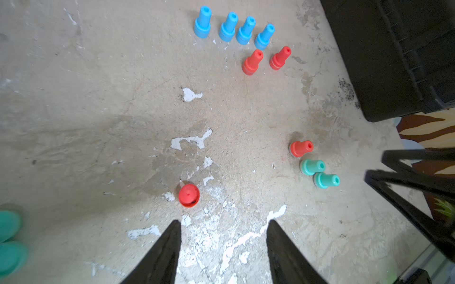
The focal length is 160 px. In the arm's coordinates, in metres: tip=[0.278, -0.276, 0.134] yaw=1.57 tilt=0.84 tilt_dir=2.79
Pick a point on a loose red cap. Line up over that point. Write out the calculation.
Loose red cap: at (188, 195)
Where the gripper would land: (191, 210)
Offset right in the picture: about -0.005 m
Offset up in the picture: about 0.018 m
Picture right, in the arm's axes = (cos(yaw), sin(yaw)) = (cos(1.57), sin(1.57)) = (0.001, 1.000)
Picture up, in the arm's axes = (-sin(yaw), cos(yaw)) = (-1.000, 0.001)
Move = offset right * picture right + offset up * picture up = -0.005 * (0.001, 1.000) + 0.018 * (-1.000, 0.001) = (-0.018, -0.005) m
New position = tip + move = (0.278, -0.276) + (-0.018, -0.005) = (0.260, -0.281) m
Distance to move = sqrt((-0.018)^2 + (-0.005)^2) = 0.019 m
Lined up before moving (within 0.02 m)? 0.019 < 0.02, so yes
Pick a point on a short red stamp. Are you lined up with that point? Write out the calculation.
Short red stamp: at (301, 148)
Where the gripper would land: (191, 210)
Offset right in the picture: about 0.167 m
Offset up in the picture: about 0.085 m
Picture right, in the arm's axes = (cos(yaw), sin(yaw)) = (cos(1.57), sin(1.57)) = (0.001, 1.000)
Picture up, in the arm's axes = (-sin(yaw), cos(yaw)) = (-1.000, 0.001)
Move = offset right * picture right + offset up * picture up = 0.167 * (0.001, 1.000) + 0.085 * (-1.000, 0.001) = (-0.085, 0.167) m
New position = tip + move = (0.278, -0.276) + (-0.085, 0.167) = (0.193, -0.109) m
Distance to move = sqrt((-0.085)^2 + 0.167^2) = 0.187 m
Lined up (within 0.02 m)? 0.187 >= 0.02, so no
